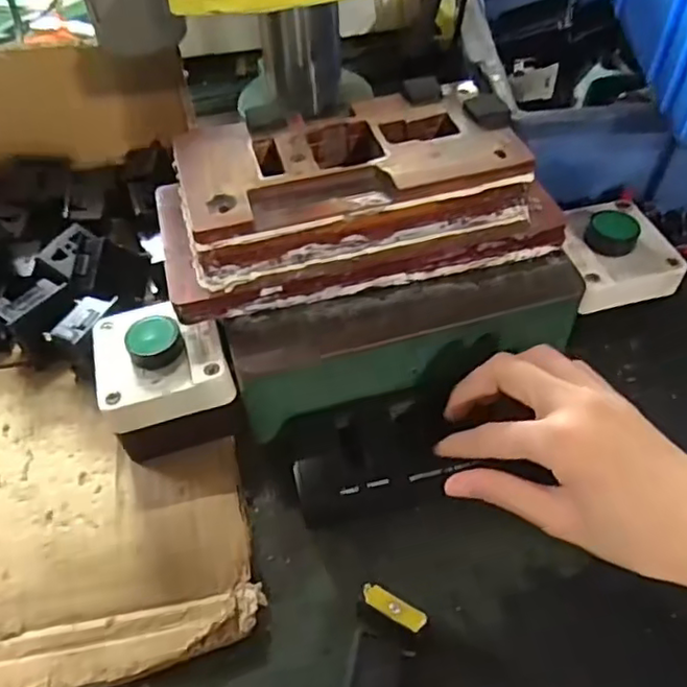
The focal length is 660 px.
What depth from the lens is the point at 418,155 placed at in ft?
1.146

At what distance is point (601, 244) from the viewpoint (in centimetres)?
38.8

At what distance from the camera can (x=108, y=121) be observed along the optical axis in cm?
47.9

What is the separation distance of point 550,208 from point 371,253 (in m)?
0.106

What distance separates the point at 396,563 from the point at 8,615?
0.187 m

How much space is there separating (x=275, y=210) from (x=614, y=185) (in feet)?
0.835

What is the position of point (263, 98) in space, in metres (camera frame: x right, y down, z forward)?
(-0.059, -0.181, 0.494)

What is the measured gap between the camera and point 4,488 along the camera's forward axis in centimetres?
35.5

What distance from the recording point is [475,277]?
363 millimetres

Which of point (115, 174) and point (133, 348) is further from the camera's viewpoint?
point (115, 174)

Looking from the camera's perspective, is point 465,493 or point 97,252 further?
point 97,252

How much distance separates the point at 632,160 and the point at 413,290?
7.69 inches

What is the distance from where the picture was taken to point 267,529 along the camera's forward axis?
345mm

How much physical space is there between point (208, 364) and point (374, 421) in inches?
3.68

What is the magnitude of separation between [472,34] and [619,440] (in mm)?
319

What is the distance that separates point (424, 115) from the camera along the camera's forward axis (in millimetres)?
376

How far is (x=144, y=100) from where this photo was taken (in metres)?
0.471

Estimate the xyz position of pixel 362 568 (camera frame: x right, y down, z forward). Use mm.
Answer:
(9, 110, 319)

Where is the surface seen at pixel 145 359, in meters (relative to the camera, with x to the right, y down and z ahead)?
(-0.105, 0.009, 0.347)

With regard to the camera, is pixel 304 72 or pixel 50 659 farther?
pixel 304 72

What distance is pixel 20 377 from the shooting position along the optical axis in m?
0.403

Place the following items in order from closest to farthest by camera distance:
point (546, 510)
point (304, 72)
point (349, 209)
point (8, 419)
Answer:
point (546, 510)
point (349, 209)
point (8, 419)
point (304, 72)

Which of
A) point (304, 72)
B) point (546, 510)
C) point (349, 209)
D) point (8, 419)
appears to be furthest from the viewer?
point (304, 72)
